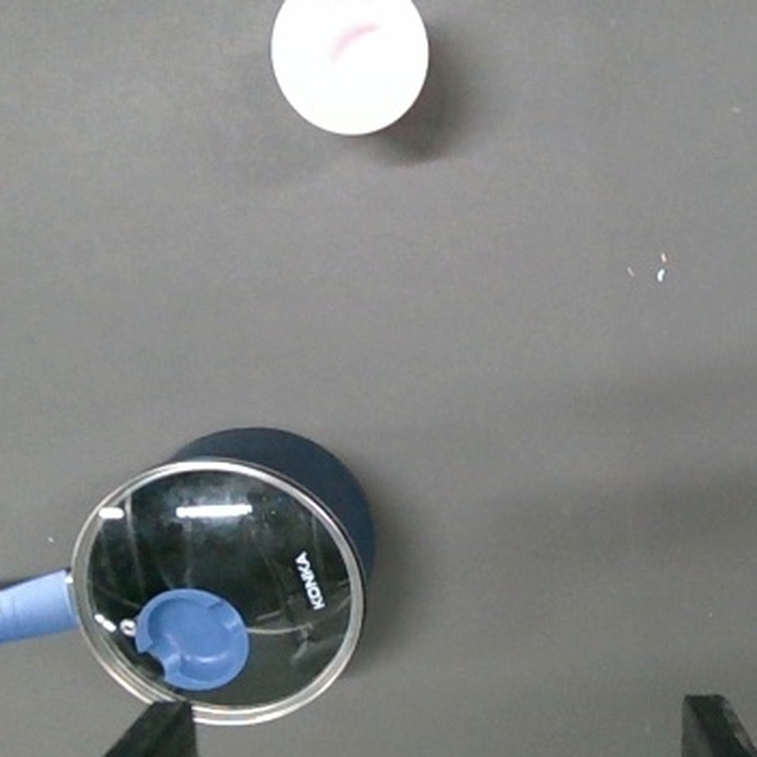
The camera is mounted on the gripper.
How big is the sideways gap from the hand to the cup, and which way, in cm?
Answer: Left by 6.1cm
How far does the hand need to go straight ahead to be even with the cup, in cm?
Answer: 27.1cm
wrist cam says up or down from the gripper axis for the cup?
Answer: Up
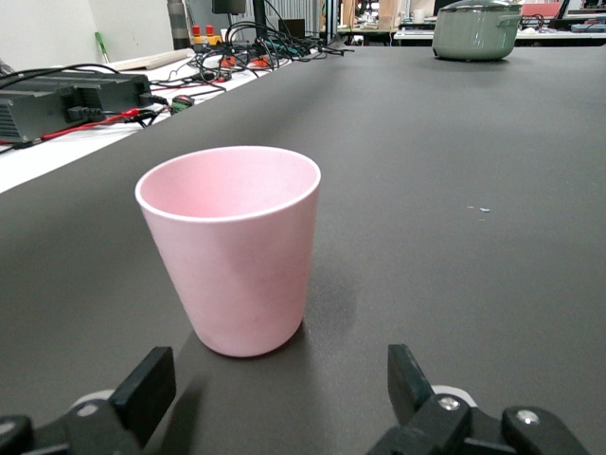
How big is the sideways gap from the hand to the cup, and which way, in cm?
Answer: Left by 1.6cm
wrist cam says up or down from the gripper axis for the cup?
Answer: Up
